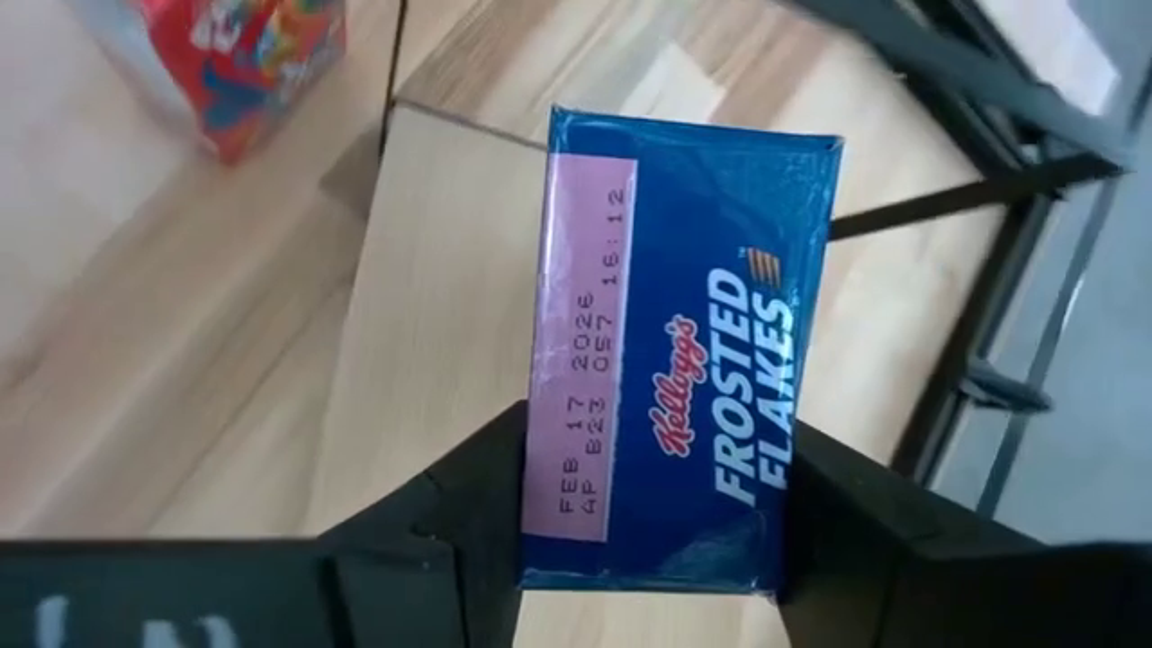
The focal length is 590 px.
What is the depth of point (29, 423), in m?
0.21
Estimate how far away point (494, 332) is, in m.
0.24
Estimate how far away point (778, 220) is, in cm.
7.9
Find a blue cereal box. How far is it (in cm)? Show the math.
Pixel: (690, 206)
Edge pixels: (649, 589), (697, 127)
Size in pixels = sqrt((697 - 649)**2 + (589 - 127)**2) = 464 px
Actual size ~ 6.4 cm
Distance = focal length * actual size / size in pixels = 590 * 6.4 / 464 = 8.1 cm
